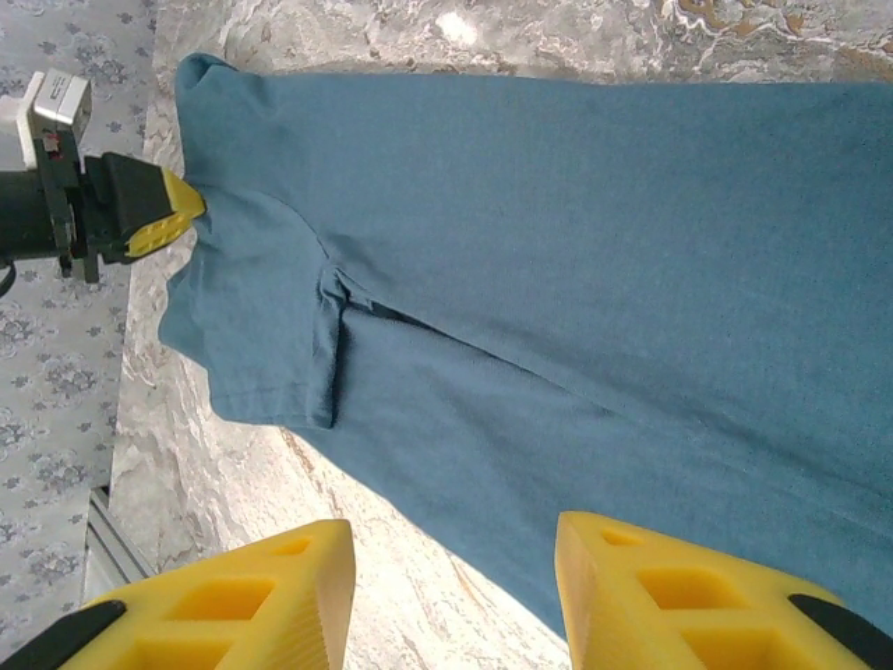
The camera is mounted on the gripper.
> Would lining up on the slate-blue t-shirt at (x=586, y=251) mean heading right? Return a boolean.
True
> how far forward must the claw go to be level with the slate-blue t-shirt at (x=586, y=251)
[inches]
5.7
